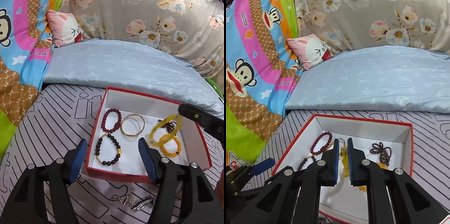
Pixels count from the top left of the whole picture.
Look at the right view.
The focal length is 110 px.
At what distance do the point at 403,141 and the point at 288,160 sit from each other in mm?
257

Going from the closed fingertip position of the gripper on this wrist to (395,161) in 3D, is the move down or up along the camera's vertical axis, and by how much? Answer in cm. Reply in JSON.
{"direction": "down", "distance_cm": 5.8}

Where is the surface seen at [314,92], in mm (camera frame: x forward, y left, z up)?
(434, 97, 82)

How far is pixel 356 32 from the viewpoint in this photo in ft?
2.479

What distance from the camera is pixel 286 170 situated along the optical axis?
63mm

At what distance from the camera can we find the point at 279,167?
172 mm

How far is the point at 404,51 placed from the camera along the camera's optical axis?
0.629m

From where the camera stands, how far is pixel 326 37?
0.867 m

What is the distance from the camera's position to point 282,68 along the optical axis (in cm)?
59.5

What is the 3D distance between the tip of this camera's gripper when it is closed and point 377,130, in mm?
111

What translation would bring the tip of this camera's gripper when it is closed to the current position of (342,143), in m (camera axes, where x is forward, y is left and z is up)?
(0.124, -0.004, -0.034)

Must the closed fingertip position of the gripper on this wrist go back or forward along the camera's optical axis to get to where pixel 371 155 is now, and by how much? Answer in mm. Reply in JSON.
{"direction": "forward", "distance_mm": 78}

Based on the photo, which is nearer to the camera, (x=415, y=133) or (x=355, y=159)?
(x=355, y=159)

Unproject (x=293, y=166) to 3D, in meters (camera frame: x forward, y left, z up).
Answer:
(0.208, 0.104, -0.124)

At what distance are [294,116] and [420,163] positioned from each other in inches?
16.98

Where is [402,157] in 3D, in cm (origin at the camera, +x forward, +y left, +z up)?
(17.7, -13.3, -9.3)

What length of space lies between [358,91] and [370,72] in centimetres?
16.8

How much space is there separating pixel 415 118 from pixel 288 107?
47.1 cm

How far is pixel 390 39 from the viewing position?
713 millimetres

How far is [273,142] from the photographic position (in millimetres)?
319

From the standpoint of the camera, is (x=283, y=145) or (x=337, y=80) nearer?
(x=283, y=145)

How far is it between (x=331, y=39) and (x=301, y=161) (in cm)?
105.6

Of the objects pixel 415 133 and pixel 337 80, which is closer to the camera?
pixel 415 133

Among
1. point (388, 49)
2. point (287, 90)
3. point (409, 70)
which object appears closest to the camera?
point (409, 70)

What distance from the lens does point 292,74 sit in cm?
60.1

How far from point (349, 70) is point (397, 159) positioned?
0.476 m

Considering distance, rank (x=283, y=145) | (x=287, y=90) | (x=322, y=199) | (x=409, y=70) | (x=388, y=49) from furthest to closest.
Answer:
(x=388, y=49)
(x=287, y=90)
(x=409, y=70)
(x=283, y=145)
(x=322, y=199)
